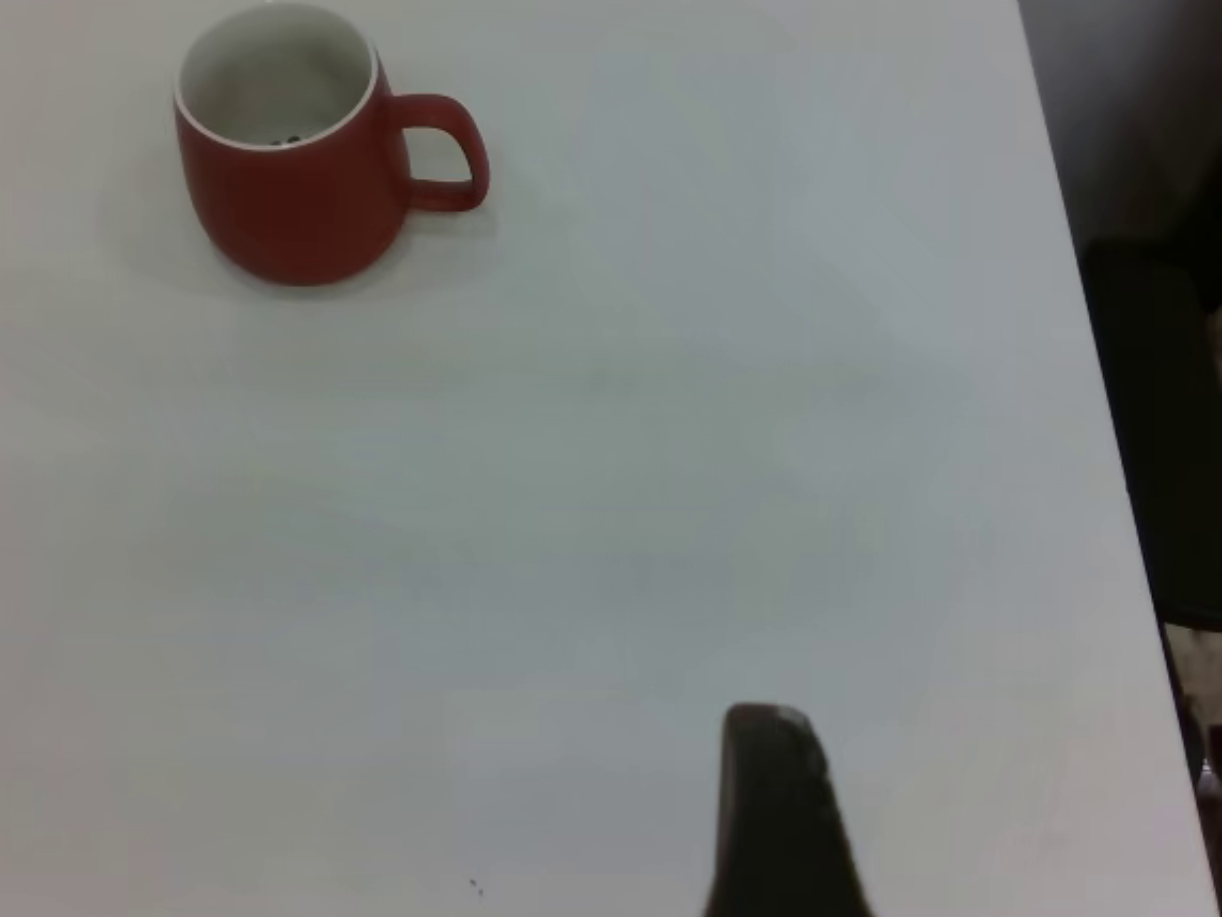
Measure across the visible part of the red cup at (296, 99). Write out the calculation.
Physical size ≈ 11.0 cm
Opposite edges: (247, 11), (382, 251)
Size in the image = √((382 − 247)² + (251 − 11)²) = 275 px
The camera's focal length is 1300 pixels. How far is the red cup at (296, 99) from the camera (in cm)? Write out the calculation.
Distance = focal length × physical size ÷ size in the image = 1300 × 11.0 ÷ 275 = 52.0 cm
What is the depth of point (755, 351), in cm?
54.7
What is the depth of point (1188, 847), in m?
0.451
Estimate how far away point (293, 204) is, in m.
0.514
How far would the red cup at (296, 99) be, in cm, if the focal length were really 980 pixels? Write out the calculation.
Distance = focal length × physical size ÷ size in the image = 980 × 11.0 ÷ 275 = 39.2 cm
